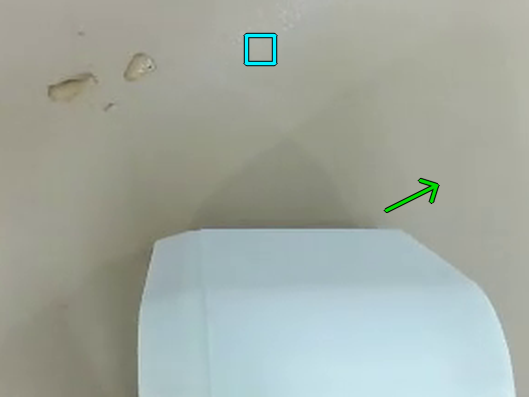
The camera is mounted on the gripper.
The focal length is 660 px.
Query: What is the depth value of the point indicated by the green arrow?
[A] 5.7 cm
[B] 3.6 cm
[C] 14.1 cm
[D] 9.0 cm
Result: [C]
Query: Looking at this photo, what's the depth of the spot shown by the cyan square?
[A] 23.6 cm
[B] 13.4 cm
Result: [B]
